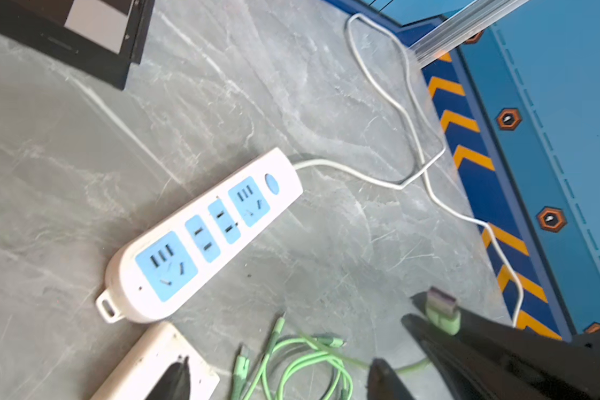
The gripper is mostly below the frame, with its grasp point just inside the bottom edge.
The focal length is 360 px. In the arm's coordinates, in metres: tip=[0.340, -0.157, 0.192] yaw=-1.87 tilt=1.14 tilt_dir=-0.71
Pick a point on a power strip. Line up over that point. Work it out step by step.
Power strip: at (164, 265)
Where the gripper would land: (84, 387)
Gap right in the image: about 0.024 m
Gap up in the image: about 0.067 m
Image right, in the arm's axes = (cos(yaw), sin(yaw)) = (cos(-1.87), sin(-1.87)) = (-0.295, -0.956)
Image up, in the arm's axes = (-sin(yaw), cos(yaw)) = (0.956, -0.295)
Move = gap right * image right + gap up * image up = 0.024 * (-0.295, -0.956) + 0.067 * (0.956, -0.295) = (0.057, -0.043) m
Target = tip + move = (0.340, -0.157) + (0.057, -0.043) = (0.397, -0.200) m
Length of the move = sqrt(0.057^2 + (-0.043)^2) = 0.071 m
Lined up before moving (within 0.02 m)? 0.071 >= 0.02, so no
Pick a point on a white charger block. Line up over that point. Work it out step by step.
White charger block: at (161, 347)
Where the gripper would land: (84, 387)
Gap right in the image: about 0.030 m
Gap up in the image: about 0.020 m
Image right, in the arm's axes = (cos(yaw), sin(yaw)) = (cos(-1.87), sin(-1.87)) = (-0.295, -0.956)
Image up, in the arm's axes = (-sin(yaw), cos(yaw)) = (0.956, -0.295)
Move = gap right * image right + gap up * image up = 0.030 * (-0.295, -0.956) + 0.020 * (0.956, -0.295) = (0.010, -0.035) m
Target = tip + move = (0.340, -0.157) + (0.010, -0.035) = (0.350, -0.192) m
Length of the move = sqrt(0.010^2 + (-0.035)^2) = 0.036 m
Lined up before moving (within 0.02 m)? 0.036 >= 0.02, so no
